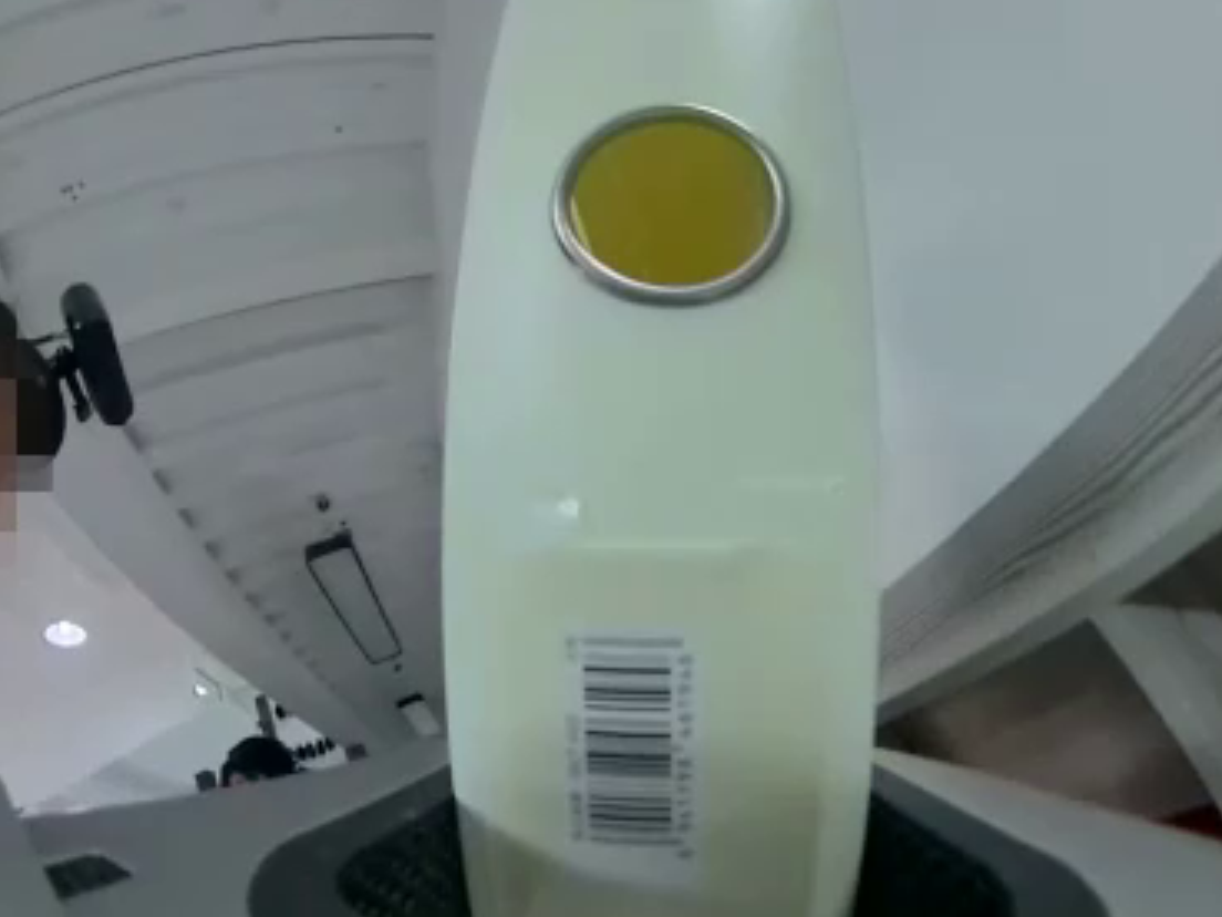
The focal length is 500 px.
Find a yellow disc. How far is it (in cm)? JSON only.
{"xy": [672, 204], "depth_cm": 8.2}
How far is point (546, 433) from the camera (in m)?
0.083
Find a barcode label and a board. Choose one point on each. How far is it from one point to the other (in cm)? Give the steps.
Barcode label: at (635, 739), depth ≈ 7.9 cm
Board: at (669, 490), depth ≈ 8.2 cm
Gap in the image plane ≈ 4.2 cm
Depth gap = 8.2 - 7.9 = 0.3 cm
Straight-line distance = sqrt(gap in the image plane^2 + depth gap^2) = sqrt(4.2^2 + 0.3^2) = 4.2 cm
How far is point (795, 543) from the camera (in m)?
0.081
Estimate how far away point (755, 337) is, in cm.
8.2
